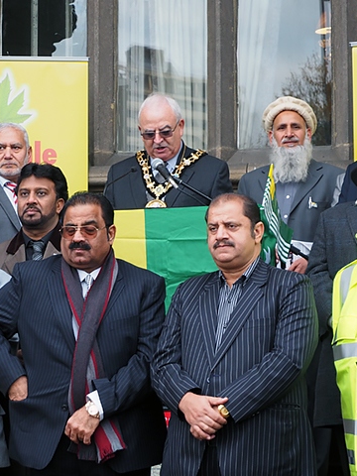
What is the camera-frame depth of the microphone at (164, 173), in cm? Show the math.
Edges: (154, 158), (175, 188)
Physical size across the line of sight ≈ 21.4 cm
Size in the image = √((175 - 154)² + (188 - 158)²) = 37 px
Focal length ≈ 1030 px
Distance = focal length × physical size / size in the image = 1030 × 21.4 / 37 = 595.7 cm
